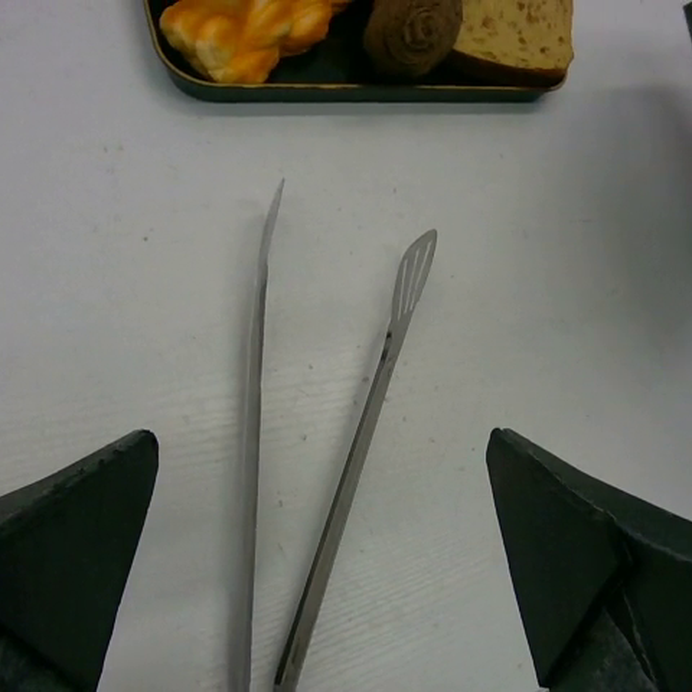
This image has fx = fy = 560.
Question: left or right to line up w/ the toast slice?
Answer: Right.

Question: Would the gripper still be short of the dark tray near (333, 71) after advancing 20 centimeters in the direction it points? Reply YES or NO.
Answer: YES.

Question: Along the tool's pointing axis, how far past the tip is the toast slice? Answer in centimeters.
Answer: Around 35.7 centimeters.

